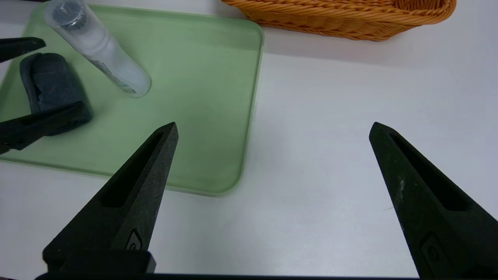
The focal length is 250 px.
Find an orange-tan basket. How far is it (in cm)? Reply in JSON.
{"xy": [342, 19], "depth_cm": 33.1}
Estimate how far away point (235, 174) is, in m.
0.339
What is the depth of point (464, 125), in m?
0.347
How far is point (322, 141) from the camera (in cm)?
34.8
